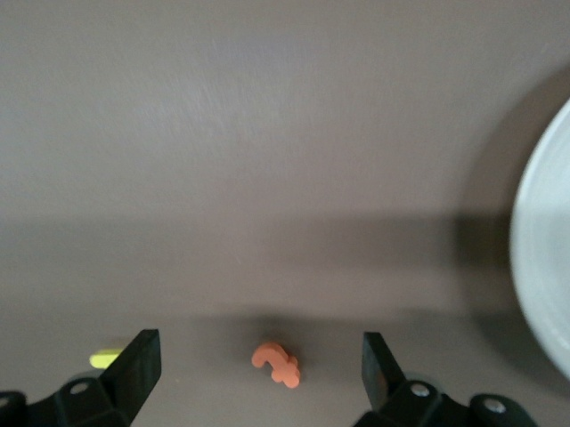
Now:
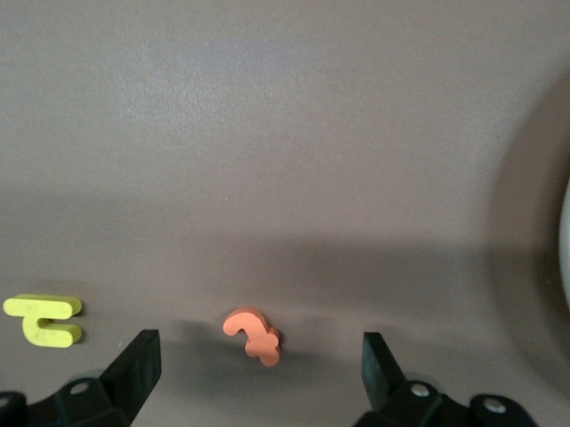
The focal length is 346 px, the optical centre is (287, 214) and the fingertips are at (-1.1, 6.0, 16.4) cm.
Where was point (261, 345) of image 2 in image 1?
[284, 372]
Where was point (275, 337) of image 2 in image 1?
[294, 365]
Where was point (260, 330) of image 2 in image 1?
[282, 361]
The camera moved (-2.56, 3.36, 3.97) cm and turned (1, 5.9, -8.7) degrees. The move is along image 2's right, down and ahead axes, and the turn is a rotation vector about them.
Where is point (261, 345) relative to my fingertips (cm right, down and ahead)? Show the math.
In image 1: (284, 372)
Lens distortion: small
With the camera's turn undone = (284, 372) rotated by (-1, -5.9, 8.7) degrees = (223, 376)
Shift in x = 223 - 261 = -38 px
Pixels from centre = 223 - 287 = -64 px
Depth = (focal length · move right - pixels from centre · move ahead) / shift = (346 · (-2.56) - (-64) · 3.97) / (-38) = (-885.76 - (-254.08)) / (-38) = -631.68 / (-38) = 16.6 cm
Right of the camera = (x - centre x) · depth / focal length = (261 - 287) · 16.6 / 346 = -1.2 cm
Down from the camera = (y - centre y) · depth / focal length = (345 - 214) · 16.6 / 346 = 6.3 cm
Offset = (right, down, depth) - fingertips = (-1.2, 6.3, 16.6) - (-1.1, 6.0, 16.4) = (-0.1, 0.3, 0.2) cm
If I closed now, would that point be between the fingertips? yes
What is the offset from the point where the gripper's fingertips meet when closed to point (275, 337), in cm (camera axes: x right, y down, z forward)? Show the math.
In image 1: (294, 365)
Lens distortion: small
With the camera's turn undone = (294, 365) rotated by (-1, -5.9, 8.7) degrees = (235, 370)
Shift in x = 235 - 275 = -40 px
Pixels from centre = 235 - 287 = -52 px
Depth = (focal length · move right - pixels from centre · move ahead) / shift = (346 · (-2.56) - (-52) · 3.97) / (-40) = (-885.76 - (-206.44)) / (-40) = -679.32 / (-40) = 17.0 cm
Right of the camera = (x - centre x) · depth / focal length = (275 - 287) · 17.0 / 346 = -0.6 cm
Down from the camera = (y - centre y) · depth / focal length = (337 - 214) · 17.0 / 346 = 6.0 cm
Offset = (right, down, depth) - fingertips = (-0.6, 6.0, 17.0) - (-1.1, 6.0, 16.4) = (0.5, 0.0, 0.6) cm
If I closed now, would that point be between the fingertips? maybe
